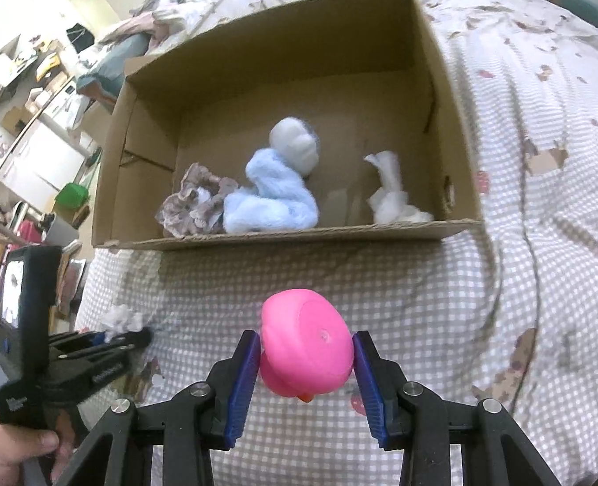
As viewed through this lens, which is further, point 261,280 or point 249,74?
point 249,74

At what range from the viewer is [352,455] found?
127 mm

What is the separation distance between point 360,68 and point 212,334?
0.28 m

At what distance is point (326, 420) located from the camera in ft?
0.49

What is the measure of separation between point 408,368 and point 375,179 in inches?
5.81

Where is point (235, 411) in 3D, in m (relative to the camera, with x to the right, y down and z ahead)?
(-0.019, 0.050, 0.068)

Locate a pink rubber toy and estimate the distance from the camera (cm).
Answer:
(305,348), 9.3 cm

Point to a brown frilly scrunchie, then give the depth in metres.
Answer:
(195, 205), 0.238 metres

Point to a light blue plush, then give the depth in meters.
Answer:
(270, 198), 0.190 meters

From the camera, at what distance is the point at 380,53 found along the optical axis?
20.2cm

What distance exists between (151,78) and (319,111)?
18.3 centimetres

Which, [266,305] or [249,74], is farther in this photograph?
[249,74]

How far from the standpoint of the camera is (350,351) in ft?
0.35

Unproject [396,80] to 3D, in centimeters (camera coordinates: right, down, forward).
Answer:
(9.4, -16.4, 22.2)

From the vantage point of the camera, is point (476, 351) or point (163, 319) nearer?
point (476, 351)

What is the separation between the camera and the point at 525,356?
0.380 feet

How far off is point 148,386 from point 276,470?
0.14m

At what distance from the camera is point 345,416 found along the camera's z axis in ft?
0.48

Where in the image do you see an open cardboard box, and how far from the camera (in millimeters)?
(221, 75), 237 millimeters

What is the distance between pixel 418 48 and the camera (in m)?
0.16

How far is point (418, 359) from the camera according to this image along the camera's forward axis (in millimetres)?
148
